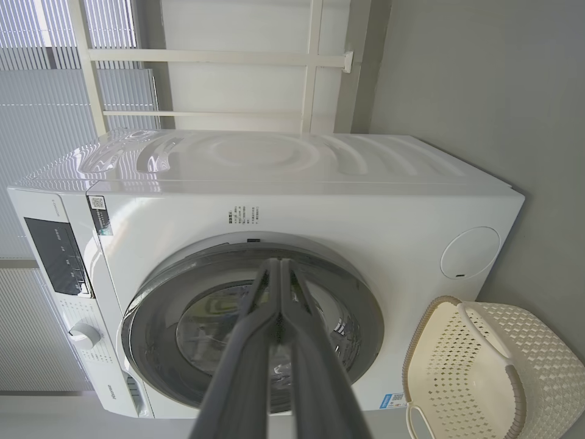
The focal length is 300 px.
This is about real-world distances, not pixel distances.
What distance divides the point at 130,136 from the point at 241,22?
2.224 feet

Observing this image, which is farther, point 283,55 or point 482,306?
point 283,55

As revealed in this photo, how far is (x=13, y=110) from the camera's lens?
3.478 ft

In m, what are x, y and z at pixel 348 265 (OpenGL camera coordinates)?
(0.087, -0.072, -0.465)

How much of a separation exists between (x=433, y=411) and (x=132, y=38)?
1.385 m

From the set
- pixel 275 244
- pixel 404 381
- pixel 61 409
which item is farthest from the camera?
pixel 61 409

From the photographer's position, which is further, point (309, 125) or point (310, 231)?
point (309, 125)

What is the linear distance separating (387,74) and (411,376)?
879 mm

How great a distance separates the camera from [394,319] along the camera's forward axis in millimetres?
570

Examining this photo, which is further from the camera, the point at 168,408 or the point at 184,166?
the point at 168,408

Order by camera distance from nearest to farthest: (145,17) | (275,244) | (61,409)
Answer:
(275,244) → (145,17) → (61,409)

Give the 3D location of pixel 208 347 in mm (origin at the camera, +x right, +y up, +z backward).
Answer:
(-164, -253, -576)

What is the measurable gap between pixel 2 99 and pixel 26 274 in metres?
0.861

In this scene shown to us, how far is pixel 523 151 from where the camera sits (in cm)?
50.1

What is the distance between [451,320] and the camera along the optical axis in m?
0.544

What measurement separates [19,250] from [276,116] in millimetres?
1391

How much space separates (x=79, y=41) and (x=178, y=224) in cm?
94.2

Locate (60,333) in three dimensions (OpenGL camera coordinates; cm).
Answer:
(-132.7, -65.5, -159.2)

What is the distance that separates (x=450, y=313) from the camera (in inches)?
20.96

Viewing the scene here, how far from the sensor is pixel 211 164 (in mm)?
514

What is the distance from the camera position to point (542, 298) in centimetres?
46.5

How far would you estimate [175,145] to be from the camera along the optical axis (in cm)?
60.1

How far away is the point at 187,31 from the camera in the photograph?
103.1cm
